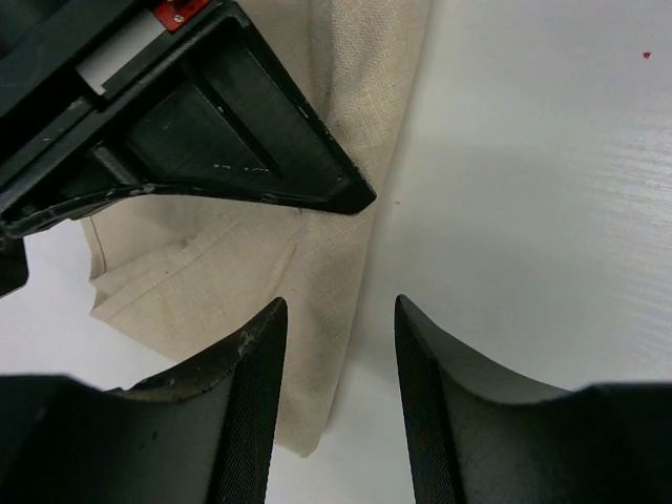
farther from lens, the surface at (446, 256) or the surface at (174, 17)	surface at (446, 256)
the surface at (396, 334) depth (cm)	14.2
camera-to-surface at (156, 224) distance (cm)	26.0
the surface at (258, 408) depth (from camera) (cm)	10.1
the surface at (506, 378) depth (from camera) (cm)	7.9
the surface at (437, 410) distance from viewpoint (cm)	8.0
estimated 3D distance, the surface at (174, 17) to the surface at (258, 408) (cm)	11.3
